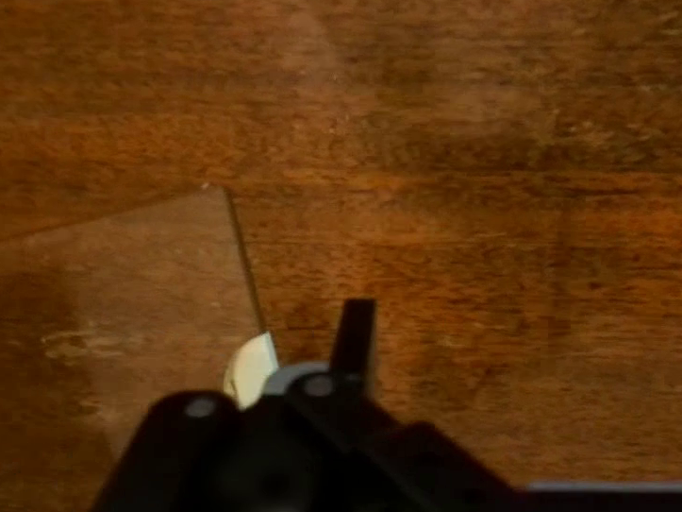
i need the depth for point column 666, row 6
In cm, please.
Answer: about 19.8 cm
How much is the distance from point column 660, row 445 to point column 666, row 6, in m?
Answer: about 0.136 m
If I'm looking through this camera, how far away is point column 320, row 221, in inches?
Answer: about 8.8 in
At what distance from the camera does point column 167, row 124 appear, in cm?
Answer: about 23.0 cm
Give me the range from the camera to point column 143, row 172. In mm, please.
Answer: about 232 mm
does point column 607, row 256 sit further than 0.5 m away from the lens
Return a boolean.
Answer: false
